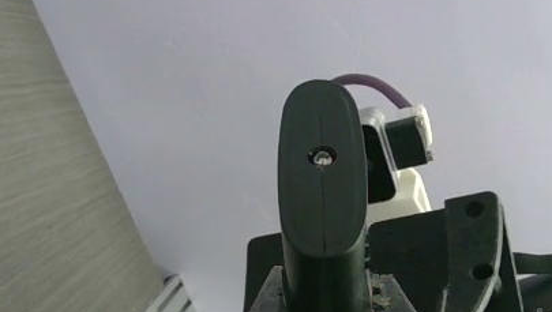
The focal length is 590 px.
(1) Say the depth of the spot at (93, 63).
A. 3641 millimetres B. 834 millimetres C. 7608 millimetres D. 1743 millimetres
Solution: B. 834 millimetres
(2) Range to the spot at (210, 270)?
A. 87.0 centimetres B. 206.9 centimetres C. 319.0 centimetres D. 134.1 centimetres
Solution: A. 87.0 centimetres
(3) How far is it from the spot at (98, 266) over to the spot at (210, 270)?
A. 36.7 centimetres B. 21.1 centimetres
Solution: B. 21.1 centimetres
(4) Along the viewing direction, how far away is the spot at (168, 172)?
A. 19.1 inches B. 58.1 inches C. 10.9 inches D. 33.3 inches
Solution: D. 33.3 inches
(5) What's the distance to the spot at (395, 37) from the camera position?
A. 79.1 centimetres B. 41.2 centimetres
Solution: A. 79.1 centimetres
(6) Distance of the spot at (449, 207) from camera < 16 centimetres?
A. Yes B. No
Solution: B. No
